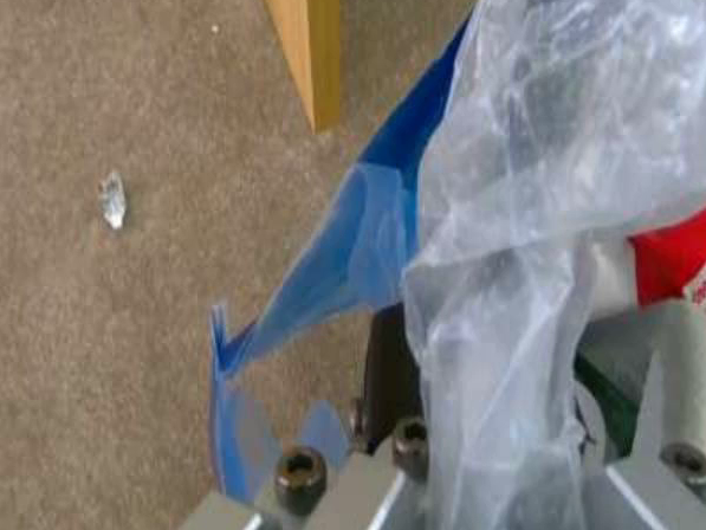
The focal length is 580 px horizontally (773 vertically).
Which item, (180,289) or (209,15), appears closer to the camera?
(180,289)

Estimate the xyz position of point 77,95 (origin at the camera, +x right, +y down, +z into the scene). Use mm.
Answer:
(-239, -110, 524)

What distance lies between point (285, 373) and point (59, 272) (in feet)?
0.621

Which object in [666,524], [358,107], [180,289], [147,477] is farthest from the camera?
[358,107]

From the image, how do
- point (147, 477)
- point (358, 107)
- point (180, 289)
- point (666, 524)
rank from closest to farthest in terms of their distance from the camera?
point (666, 524) < point (147, 477) < point (180, 289) < point (358, 107)

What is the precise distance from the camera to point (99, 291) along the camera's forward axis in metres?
0.463

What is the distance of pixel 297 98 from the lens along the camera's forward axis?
20.70 inches

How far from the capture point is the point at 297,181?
1.633 ft

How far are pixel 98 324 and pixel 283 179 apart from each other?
168 mm

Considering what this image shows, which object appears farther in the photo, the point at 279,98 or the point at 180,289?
the point at 279,98

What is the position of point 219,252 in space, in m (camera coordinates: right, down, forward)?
(-0.106, -0.007, 0.474)

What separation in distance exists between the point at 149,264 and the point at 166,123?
10.1cm

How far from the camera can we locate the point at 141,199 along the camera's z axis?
0.490m

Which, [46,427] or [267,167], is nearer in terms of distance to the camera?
[46,427]

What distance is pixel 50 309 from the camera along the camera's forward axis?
0.457m

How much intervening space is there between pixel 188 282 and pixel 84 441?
114 millimetres

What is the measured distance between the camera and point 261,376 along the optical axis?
1.445 ft

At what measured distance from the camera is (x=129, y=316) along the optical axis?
1.497 feet

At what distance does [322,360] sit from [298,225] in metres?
0.091

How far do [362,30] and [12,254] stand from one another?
0.330 metres

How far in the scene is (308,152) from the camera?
0.508 meters

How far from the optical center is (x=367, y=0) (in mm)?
566

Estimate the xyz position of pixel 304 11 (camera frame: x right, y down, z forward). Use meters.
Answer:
(-0.034, -0.136, 0.423)
